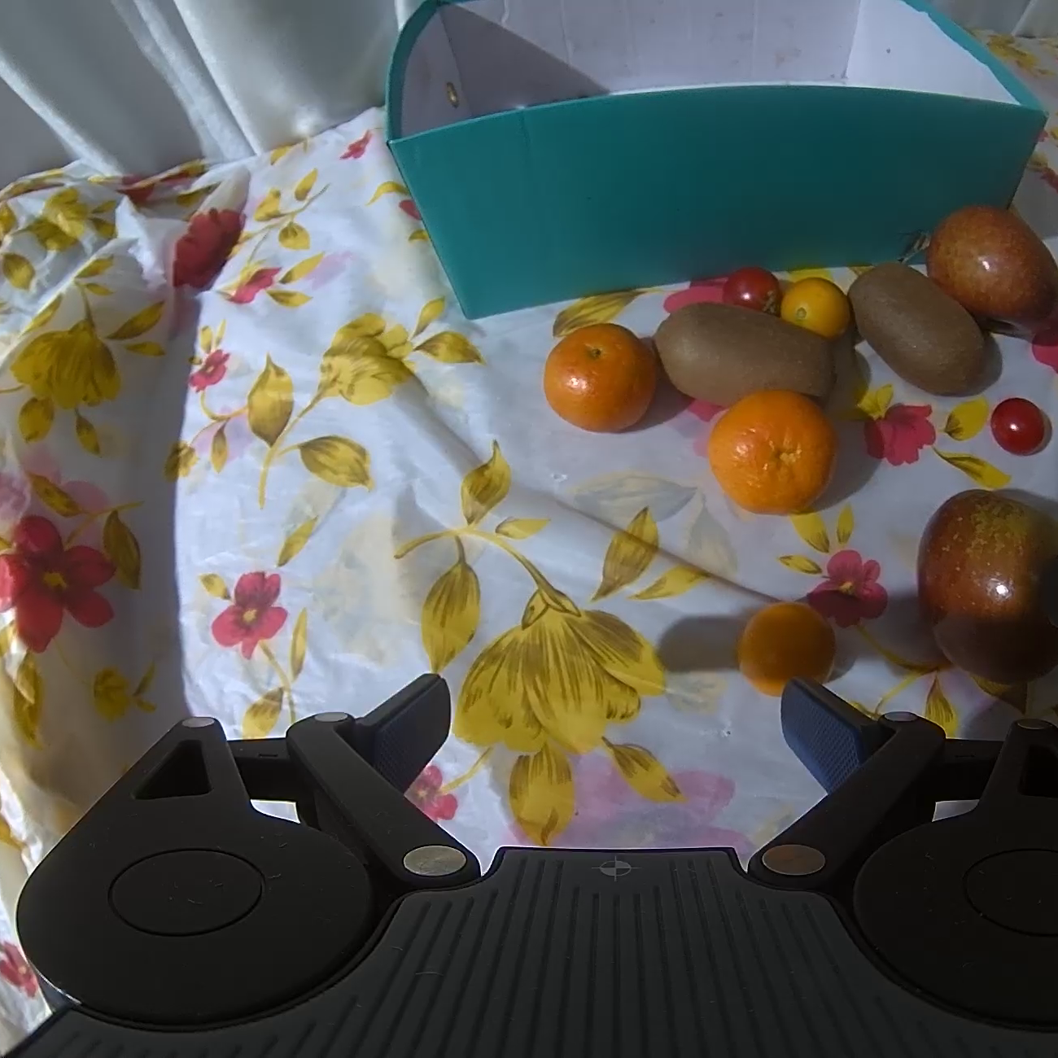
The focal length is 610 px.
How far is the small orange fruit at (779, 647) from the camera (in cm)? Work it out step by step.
Actual size: about 3.3 cm
Endpoints: (738, 660), (833, 632)
Size in pixels = sqrt((833 - 738)^2 + (660 - 632)^2) = 99 px
Depth = focal length * actual size / size in pixels = 610 * 3.3 / 99 = 20.3 cm
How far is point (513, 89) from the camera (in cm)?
32.7
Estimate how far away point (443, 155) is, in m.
0.185
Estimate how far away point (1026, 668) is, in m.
0.158
